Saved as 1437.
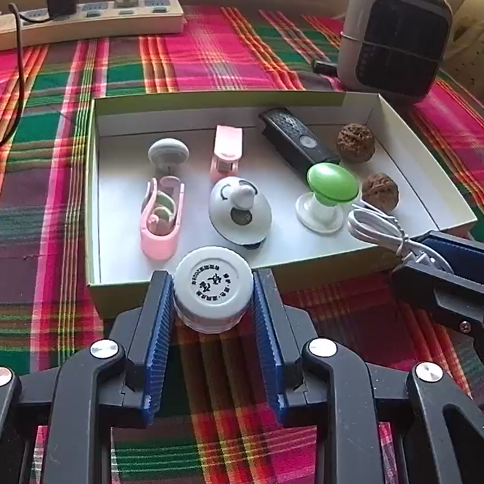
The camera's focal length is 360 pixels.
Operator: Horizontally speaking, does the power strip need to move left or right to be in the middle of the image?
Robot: Right
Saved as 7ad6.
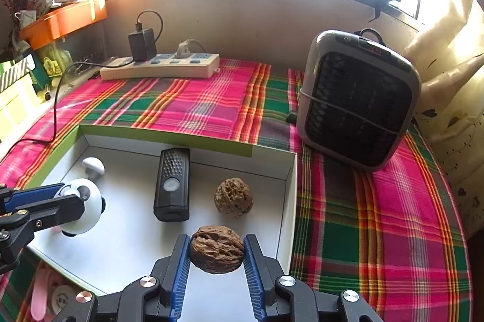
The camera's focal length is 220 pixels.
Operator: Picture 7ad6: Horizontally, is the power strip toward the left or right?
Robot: Left
